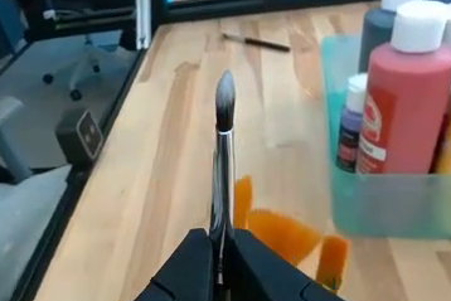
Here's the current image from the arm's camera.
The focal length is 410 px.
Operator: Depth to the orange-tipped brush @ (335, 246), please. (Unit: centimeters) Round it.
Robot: It's about 12 cm away.
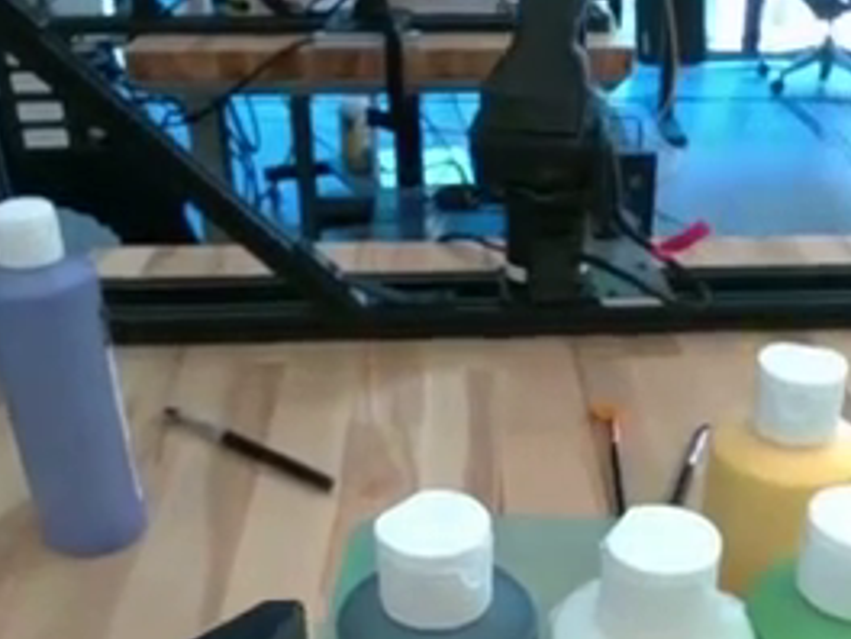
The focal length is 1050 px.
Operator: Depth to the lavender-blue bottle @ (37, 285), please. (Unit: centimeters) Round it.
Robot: It's about 43 cm away.
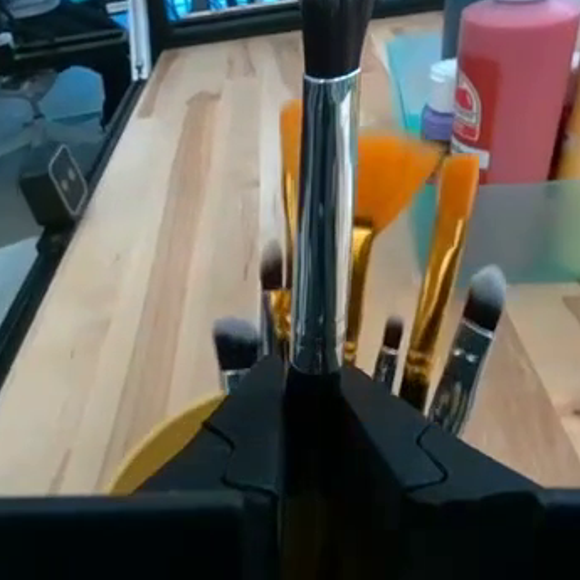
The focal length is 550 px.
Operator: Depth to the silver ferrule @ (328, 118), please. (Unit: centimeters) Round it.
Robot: It's about 8 cm away.
